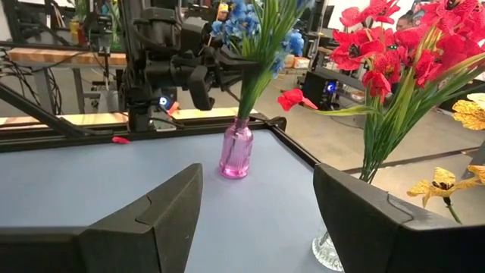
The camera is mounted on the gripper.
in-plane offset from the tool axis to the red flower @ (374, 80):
3.8 inches right, 1.0 inches up
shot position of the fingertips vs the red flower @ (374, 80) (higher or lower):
lower
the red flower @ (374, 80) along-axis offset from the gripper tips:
4.2 inches
